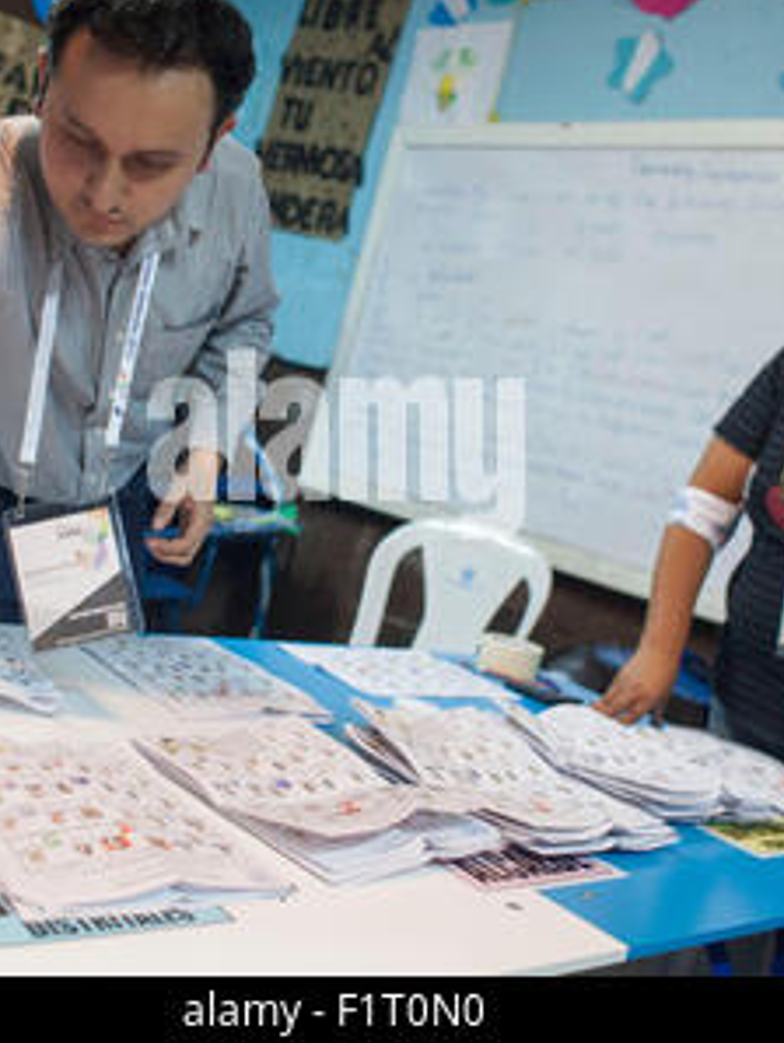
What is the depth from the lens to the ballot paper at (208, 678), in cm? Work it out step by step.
Edge pixels: (87, 646), (329, 716)
Real size parallel to the image plane ≈ 32.3 cm
Size in pixels = √((329 - 87)² + (716 - 646)²) = 252 px
Focal length ≈ 1110 px
Depth = focal length · real size / size in pixels = 1110 · 32.3 / 252 = 142.3 cm
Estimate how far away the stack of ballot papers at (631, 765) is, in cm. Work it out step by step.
Edge pixels: (509, 713), (725, 808)
Real size parallel to the image plane ≈ 30.1 cm
Size in pixels = √((725 - 509)² + (808 - 713)²) = 236 px
Depth = focal length · real size / size in pixels = 1110 · 30.1 / 236 = 141.6 cm
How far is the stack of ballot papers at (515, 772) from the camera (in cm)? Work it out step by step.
Edge pixels: (373, 703), (632, 850)
Real size parallel to the image plane ≈ 33.5 cm
Size in pixels = √((632 - 373)² + (850 - 703)²) = 298 px
Depth = focal length · real size / size in pixels = 1110 · 33.5 / 298 = 124.8 cm
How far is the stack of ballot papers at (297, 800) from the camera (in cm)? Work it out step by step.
Edge pixels: (137, 741), (502, 844)
Real size parallel to the image plane ≈ 37.1 cm
Size in pixels = √((502 - 137)² + (844 - 741)²) = 379 px
Depth = focal length · real size / size in pixels = 1110 · 37.1 / 379 = 108.7 cm
